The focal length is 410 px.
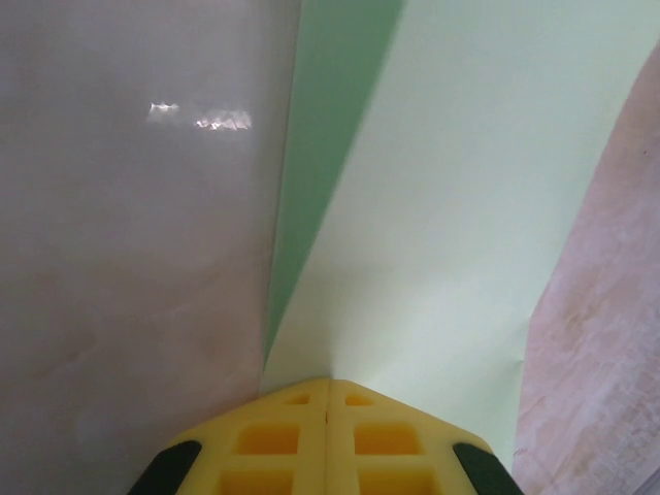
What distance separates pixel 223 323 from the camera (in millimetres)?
70

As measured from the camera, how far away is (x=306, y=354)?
8.2 cm

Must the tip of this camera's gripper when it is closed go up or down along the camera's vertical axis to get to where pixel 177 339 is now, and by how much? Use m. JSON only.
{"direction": "up", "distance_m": 0.020}

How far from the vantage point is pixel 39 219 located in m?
0.050

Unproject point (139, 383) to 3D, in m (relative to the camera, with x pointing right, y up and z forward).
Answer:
(-0.030, -0.022, 0.066)

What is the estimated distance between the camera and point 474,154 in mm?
86

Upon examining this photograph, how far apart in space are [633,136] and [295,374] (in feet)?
0.409

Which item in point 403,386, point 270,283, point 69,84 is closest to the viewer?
point 69,84

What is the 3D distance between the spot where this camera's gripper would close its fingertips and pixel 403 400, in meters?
0.026

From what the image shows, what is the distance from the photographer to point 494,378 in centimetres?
13.4

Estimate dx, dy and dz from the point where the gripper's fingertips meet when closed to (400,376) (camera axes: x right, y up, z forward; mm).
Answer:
(19, 2, 9)

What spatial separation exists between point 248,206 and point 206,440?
0.124 ft

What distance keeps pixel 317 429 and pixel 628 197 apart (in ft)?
0.449

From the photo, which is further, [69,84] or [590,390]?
[590,390]

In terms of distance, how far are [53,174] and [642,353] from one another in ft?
0.955

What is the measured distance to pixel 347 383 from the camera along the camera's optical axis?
8.7 centimetres

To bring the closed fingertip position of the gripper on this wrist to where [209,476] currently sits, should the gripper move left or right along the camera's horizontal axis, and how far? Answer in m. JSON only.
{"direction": "left", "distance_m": 0.017}

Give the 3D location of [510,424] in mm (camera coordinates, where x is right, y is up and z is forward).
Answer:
(75, -69, 160)

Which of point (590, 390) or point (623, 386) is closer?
point (590, 390)

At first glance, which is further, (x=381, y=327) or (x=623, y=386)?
(x=623, y=386)

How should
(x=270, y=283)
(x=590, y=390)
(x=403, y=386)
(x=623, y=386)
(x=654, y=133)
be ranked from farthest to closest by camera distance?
(x=623, y=386), (x=590, y=390), (x=654, y=133), (x=403, y=386), (x=270, y=283)

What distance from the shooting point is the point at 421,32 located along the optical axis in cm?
6.7

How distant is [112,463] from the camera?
0.069 m

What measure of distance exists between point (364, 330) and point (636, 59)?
0.102 meters

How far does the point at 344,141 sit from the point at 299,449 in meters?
0.049

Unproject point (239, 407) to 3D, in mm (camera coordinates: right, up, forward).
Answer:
(-16, -29, 76)

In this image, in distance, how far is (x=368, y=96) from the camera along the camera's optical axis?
0.066 metres
